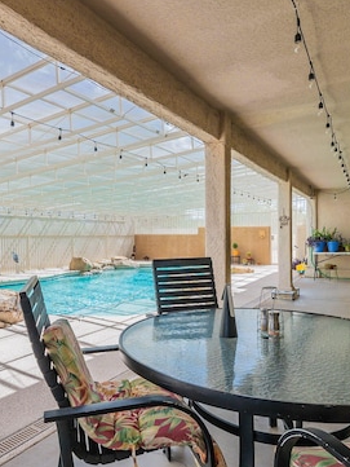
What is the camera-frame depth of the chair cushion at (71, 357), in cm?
130.4
